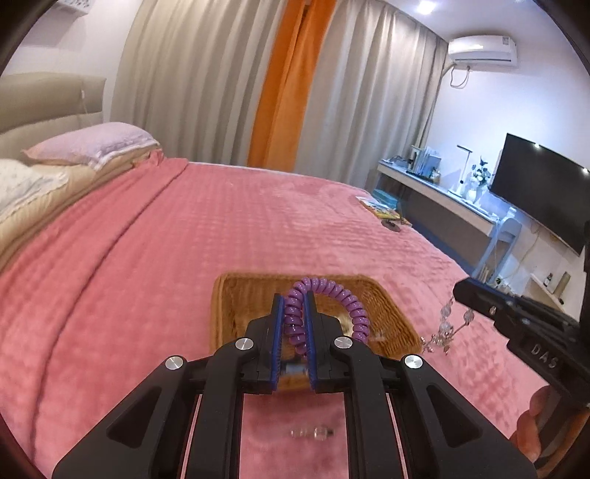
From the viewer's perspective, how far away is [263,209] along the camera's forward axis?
0.76 meters

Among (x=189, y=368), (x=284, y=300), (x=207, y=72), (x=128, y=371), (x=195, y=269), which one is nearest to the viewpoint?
(x=189, y=368)

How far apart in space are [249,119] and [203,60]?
695mm

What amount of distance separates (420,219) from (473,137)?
1.03m

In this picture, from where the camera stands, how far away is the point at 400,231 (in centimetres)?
90.4

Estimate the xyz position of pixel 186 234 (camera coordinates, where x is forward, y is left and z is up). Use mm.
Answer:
(517, 269, 24)

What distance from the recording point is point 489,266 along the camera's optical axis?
123.5cm

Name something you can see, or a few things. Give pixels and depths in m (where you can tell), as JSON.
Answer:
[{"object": "bed", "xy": [221, 228], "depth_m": 0.579}, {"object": "purple spiral coil bracelet", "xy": [354, 302]}, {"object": "woven wicker tray", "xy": [384, 306], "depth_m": 0.363}]

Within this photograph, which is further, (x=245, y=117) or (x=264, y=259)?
(x=245, y=117)

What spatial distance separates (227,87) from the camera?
1.48m

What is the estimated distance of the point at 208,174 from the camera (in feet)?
3.40

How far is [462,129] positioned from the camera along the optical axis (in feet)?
5.02

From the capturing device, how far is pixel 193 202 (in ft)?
2.28

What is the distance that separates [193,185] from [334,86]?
1.62 m

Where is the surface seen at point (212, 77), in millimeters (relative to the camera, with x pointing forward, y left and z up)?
(1400, 676, 1357)

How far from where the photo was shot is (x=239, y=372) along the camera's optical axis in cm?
6.3

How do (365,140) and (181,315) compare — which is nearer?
(181,315)

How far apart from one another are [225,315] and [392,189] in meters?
2.40
